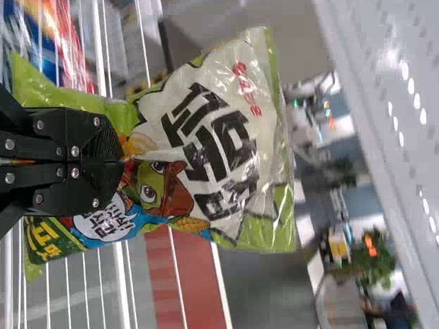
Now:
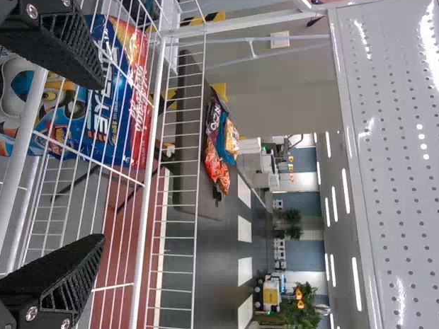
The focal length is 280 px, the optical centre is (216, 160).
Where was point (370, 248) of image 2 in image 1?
[389, 181]
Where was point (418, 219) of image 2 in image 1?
out of view
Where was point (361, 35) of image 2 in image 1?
out of view
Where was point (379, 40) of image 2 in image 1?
out of view
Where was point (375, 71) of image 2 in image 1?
out of view
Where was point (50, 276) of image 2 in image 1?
on the gripper
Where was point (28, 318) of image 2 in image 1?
on the gripper
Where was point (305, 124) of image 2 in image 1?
[325, 61]
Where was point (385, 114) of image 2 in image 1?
out of view
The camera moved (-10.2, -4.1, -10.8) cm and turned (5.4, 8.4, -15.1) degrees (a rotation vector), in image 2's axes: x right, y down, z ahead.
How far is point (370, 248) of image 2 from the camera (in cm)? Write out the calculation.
Match in image 1: (389, 181)
Lens distortion: small
With the camera's turn undone = (389, 181) rotated by (-5.4, -8.4, 15.1) degrees = (326, 242)
Shift in x = 326 - 370 = -44 px
Pixels from centre = 326 - 216 = 110 px
Depth = (focal length * move right - pixels from centre * move ahead) / shift = (280 * (-10.2) - 110 * (-10.8)) / (-44) = (-2856 - (-1188)) / (-44) = -1668 / (-44) = 37.9 cm
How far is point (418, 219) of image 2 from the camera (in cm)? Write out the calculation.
Match in image 1: out of view, so can't triangulate
Estimated depth ~ 37.0 cm
